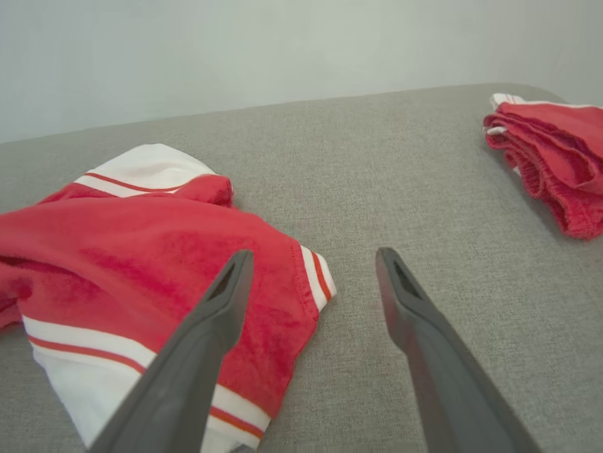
the spot at pixel column 7, row 363 distance from viewpoint - 0.19 meters
the spot at pixel column 586, row 294 distance from viewpoint - 0.17 meters
the spot at pixel column 325, row 282 distance from viewpoint - 0.18 meters
the spot at pixel column 336, row 100 distance from viewpoint - 0.41 meters
the spot at pixel column 83, row 187 distance from viewpoint - 0.26 meters
